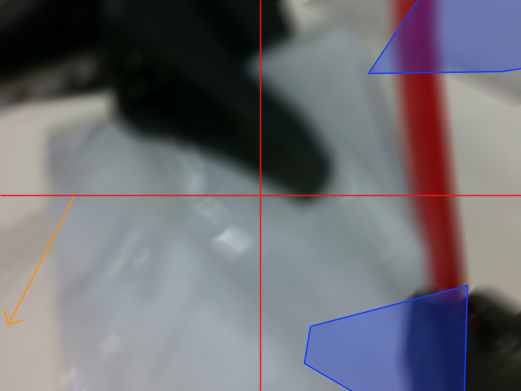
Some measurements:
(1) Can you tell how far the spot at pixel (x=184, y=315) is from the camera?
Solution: 0.30 m
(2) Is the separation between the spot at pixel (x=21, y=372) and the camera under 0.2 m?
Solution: no
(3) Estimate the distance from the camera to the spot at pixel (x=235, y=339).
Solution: 0.29 m
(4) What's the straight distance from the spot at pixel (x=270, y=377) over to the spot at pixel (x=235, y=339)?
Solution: 0.03 m
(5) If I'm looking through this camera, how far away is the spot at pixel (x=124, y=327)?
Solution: 0.31 m
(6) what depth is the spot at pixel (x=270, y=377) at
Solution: 0.27 m
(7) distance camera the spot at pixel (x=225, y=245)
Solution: 0.33 m
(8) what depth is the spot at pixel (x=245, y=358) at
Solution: 0.28 m
